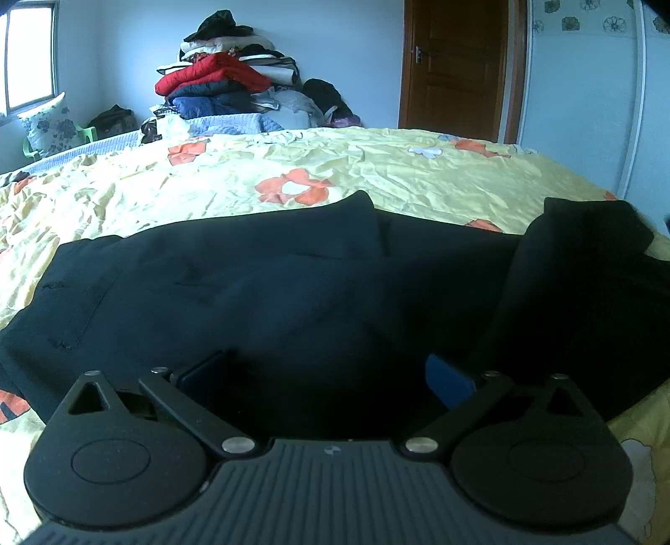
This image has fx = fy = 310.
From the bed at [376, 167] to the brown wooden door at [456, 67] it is 2.3 m.
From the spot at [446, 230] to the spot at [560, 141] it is 1.2 m.
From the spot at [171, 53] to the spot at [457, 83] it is 2.3 m.
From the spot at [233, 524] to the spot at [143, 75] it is 2.9 m.
